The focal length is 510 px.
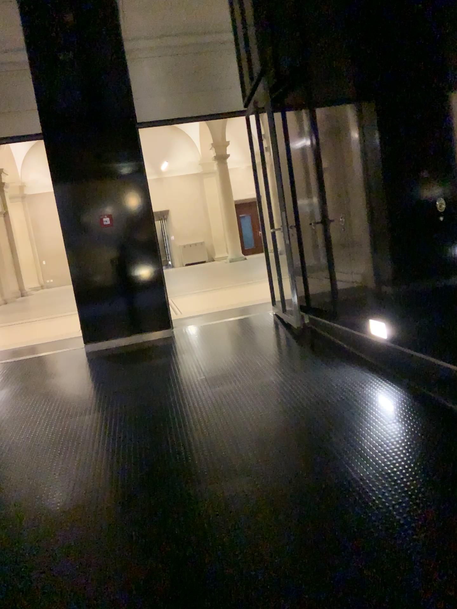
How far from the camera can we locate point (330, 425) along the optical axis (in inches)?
123

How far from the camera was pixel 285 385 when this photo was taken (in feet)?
12.5

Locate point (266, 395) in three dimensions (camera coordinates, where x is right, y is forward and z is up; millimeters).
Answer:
(286, 3691, -708)

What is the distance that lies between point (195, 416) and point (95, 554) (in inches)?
54.2

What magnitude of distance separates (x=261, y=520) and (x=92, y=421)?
1787 millimetres

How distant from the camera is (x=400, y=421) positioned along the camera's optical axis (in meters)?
3.13

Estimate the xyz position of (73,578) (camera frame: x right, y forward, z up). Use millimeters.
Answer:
(-640, 2111, -1169)

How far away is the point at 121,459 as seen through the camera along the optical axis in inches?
122

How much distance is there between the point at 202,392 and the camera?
3908 mm

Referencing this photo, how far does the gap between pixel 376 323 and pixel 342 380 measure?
55cm

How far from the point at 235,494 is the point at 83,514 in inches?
30.9

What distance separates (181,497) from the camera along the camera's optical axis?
2590 millimetres

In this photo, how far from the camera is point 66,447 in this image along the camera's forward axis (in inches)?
130

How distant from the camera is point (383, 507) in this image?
2.27 m

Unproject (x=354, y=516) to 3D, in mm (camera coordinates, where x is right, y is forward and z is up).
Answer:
(562, 2236, -965)

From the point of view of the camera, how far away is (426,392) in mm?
3480
